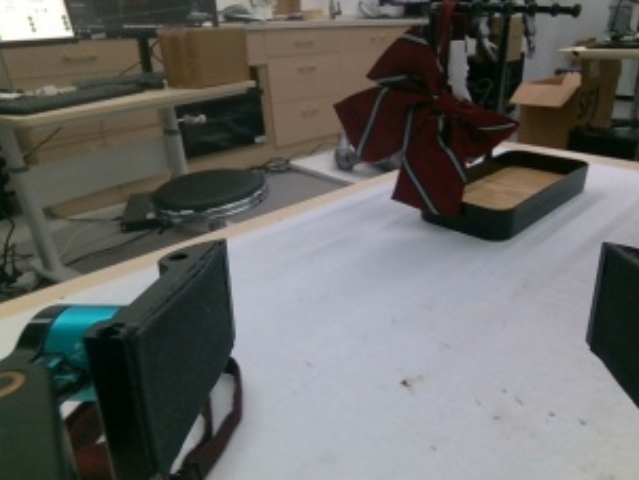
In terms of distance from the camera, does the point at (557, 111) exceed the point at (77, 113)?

Yes.

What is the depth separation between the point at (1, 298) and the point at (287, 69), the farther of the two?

Depth difference is 4.0 feet.

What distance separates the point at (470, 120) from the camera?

1.2 feet.

